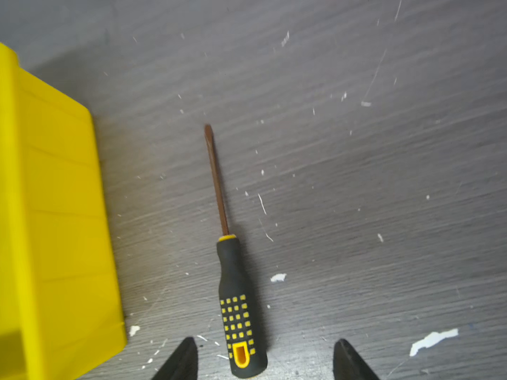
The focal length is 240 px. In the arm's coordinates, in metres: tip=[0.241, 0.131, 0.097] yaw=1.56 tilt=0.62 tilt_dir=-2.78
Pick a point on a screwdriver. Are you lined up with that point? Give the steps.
Screwdriver: pixel (234, 294)
Spot straight below the gripper: (303, 297)
Offset right in the image: about -0.047 m
Offset up in the image: about 0.003 m
Image right, in the arm's axes = (cos(yaw), sin(yaw)) = (cos(1.56), sin(1.56)) = (0.011, 1.000)
Image up, in the arm's axes = (-sin(yaw), cos(yaw)) = (-1.000, 0.011)
Move = offset right * image right + offset up * image up = -0.047 * (0.011, 1.000) + 0.003 * (-1.000, 0.011) = (-0.004, -0.047) m
Goal = tip + move = (0.241, 0.131) + (-0.004, -0.047) = (0.237, 0.084) m
Length of the move = sqrt((-0.004)^2 + (-0.047)^2) = 0.047 m
Lined up (within 0.02 m)? 0.047 >= 0.02, so no
